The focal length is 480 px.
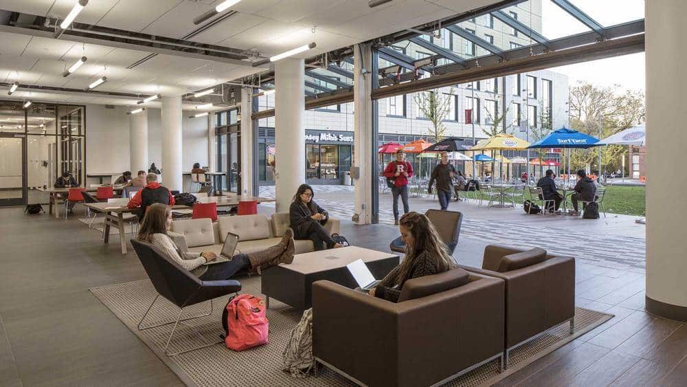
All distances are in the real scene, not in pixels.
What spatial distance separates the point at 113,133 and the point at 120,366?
675 inches

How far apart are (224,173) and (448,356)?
16.9 m

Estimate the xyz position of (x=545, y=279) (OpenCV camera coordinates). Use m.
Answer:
(1.55, 0.66, 3.71)

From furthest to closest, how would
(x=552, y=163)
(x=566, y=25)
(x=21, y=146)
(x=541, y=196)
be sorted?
(x=552, y=163), (x=21, y=146), (x=541, y=196), (x=566, y=25)

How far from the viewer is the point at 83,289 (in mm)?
5602

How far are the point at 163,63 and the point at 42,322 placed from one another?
7575 millimetres

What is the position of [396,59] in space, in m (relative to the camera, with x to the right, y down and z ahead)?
(1.15, -2.94, 10.65)

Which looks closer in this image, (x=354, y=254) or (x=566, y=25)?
(x=354, y=254)

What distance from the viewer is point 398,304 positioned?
2795mm

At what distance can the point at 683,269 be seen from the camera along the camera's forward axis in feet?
14.5

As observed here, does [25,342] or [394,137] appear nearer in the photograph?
[25,342]

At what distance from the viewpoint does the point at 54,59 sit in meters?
10.3

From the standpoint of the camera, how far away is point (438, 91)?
18.0 metres

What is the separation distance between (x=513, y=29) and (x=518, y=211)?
6419mm

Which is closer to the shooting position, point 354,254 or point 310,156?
point 354,254

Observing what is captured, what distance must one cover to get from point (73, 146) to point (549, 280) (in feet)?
61.0

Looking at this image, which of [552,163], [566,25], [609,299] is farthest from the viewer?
[552,163]

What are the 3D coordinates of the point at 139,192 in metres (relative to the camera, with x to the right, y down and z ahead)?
(-3.39, -0.02, 8.07)

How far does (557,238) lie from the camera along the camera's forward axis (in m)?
8.70

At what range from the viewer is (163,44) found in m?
9.49

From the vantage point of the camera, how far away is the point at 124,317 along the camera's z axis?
4.54 meters

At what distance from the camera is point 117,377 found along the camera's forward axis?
3.29 meters

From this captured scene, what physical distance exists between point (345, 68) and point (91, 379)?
10.0 metres
